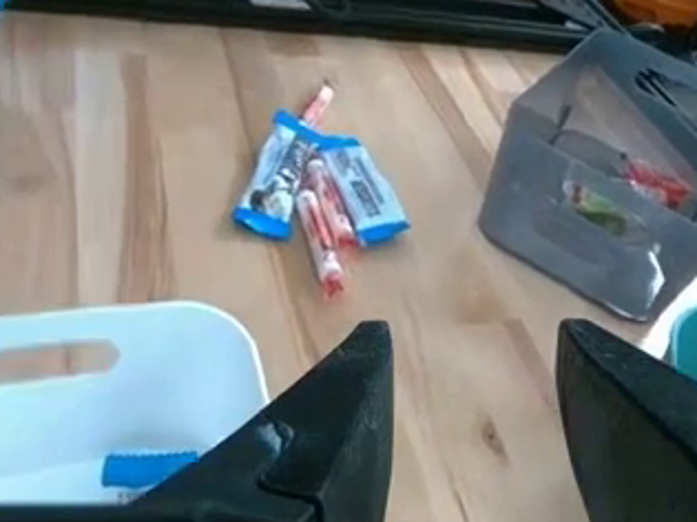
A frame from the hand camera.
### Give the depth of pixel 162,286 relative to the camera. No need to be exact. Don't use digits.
Thirty-six centimetres.

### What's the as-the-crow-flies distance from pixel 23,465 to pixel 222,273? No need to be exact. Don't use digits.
Thirteen centimetres.

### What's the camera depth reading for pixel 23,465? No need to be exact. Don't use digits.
Twenty-seven centimetres.

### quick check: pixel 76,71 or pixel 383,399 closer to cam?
Pixel 383,399.

